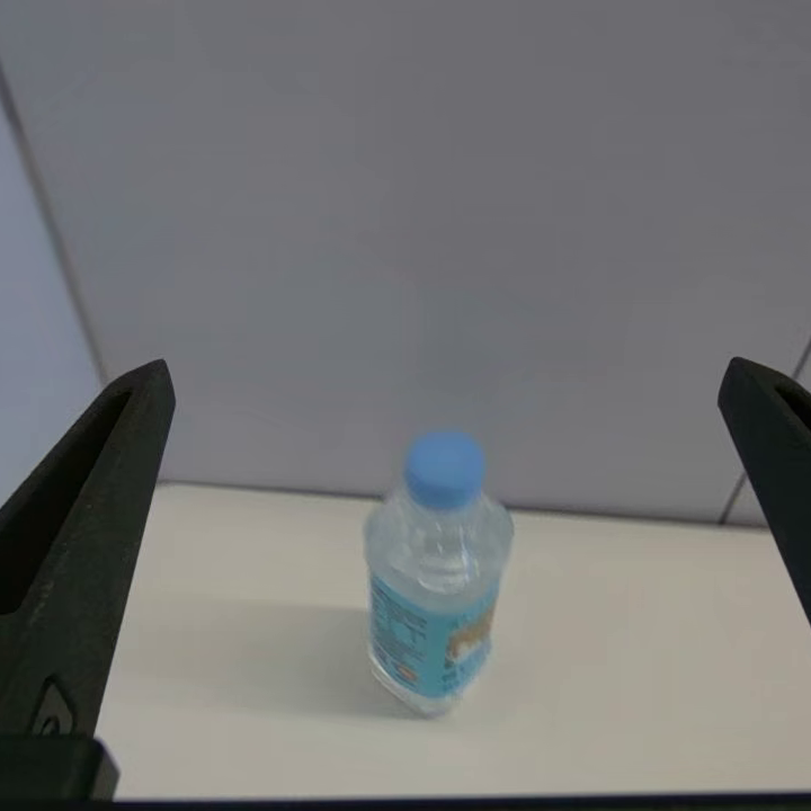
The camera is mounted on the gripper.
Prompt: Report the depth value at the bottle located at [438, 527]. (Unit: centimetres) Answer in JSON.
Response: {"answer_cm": 30.8}

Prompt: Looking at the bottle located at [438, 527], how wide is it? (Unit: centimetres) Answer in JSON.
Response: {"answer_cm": 6.0}

